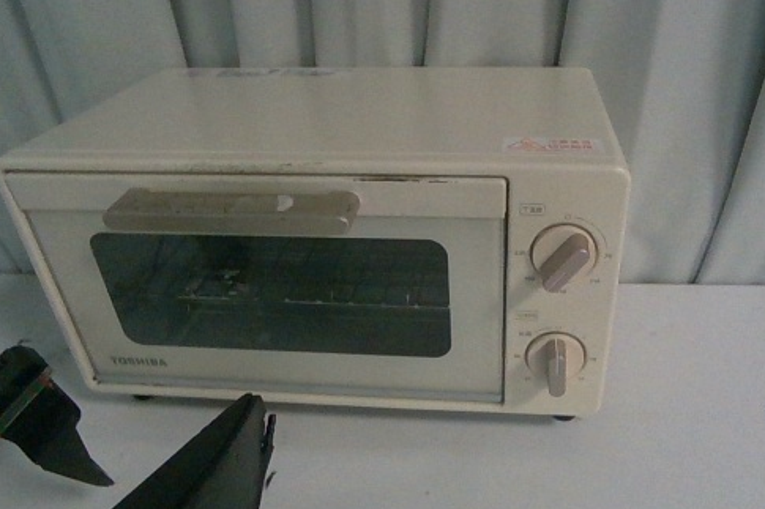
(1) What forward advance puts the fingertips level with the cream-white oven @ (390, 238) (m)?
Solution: 0.241
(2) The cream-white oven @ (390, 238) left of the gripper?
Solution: Yes.
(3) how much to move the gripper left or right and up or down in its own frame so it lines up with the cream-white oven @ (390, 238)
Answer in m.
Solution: left by 0.038 and down by 0.101
